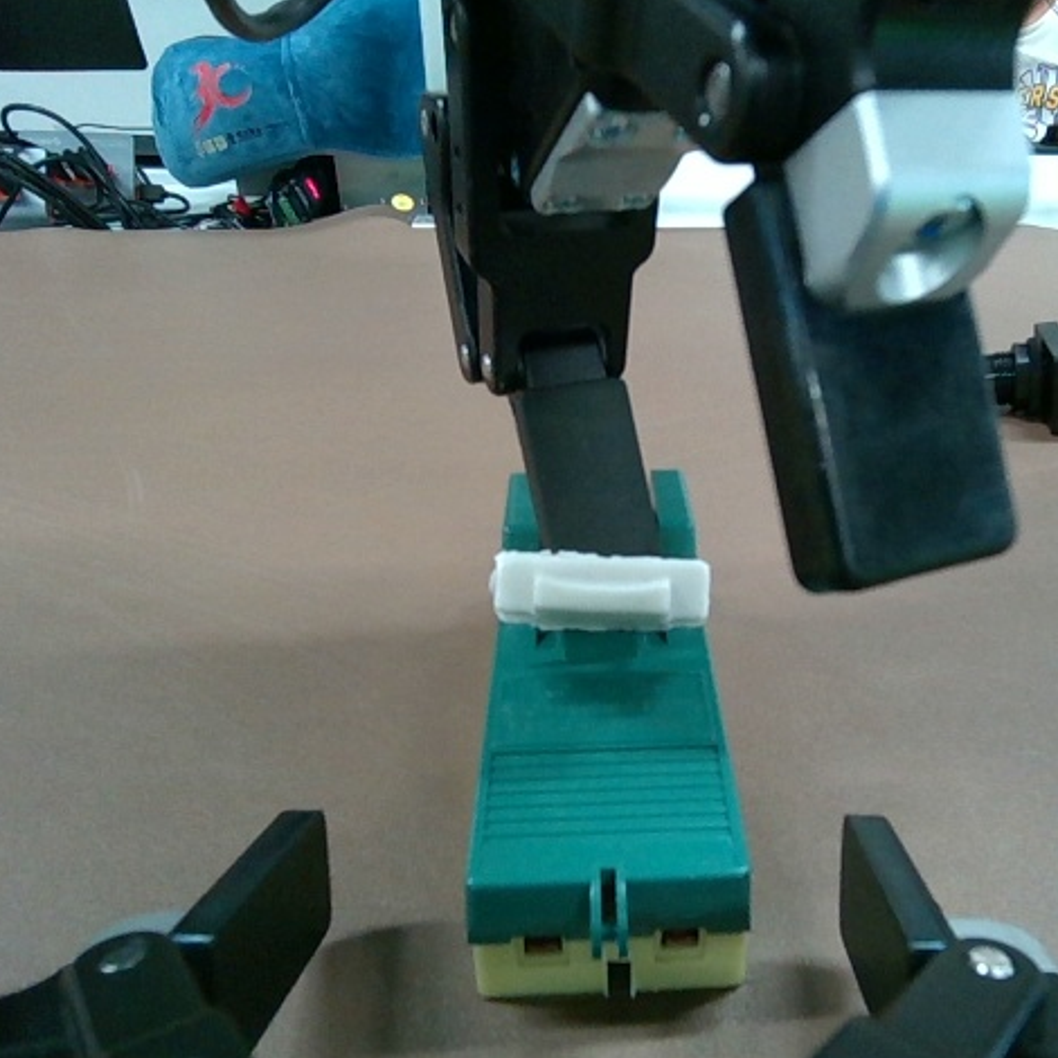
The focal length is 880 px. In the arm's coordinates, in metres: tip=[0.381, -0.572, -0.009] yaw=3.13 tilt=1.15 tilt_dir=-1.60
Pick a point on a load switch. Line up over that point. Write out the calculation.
Load switch: pixel (597, 793)
Where the gripper would land: (584, 864)
Error right in the picture ≈ 0.003 m
Error up in the picture ≈ -0.010 m (measured in the arm's xy plane; from this camera angle, the point appears above the landing spot)
Picture right, in the arm's axes = (cos(yaw), sin(yaw)) = (cos(3.13), sin(3.13)) = (-1.000, 0.012)
Picture up, in the arm's axes = (-sin(yaw), cos(yaw)) = (-0.012, -1.000)
Move = error right × picture right + error up × picture up = 0.003 × (-1.000, 0.012) + (-0.010) × (-0.012, -1.000) = (-0.003, 0.010) m
Target = tip + move = (0.381, -0.572) + (-0.003, 0.010) = (0.378, -0.562) m
Distance to move = √((-0.003)² + 0.010²) = 0.010 m
Already lined up (within 0.02 m)? 0.010 < 0.02, so yes
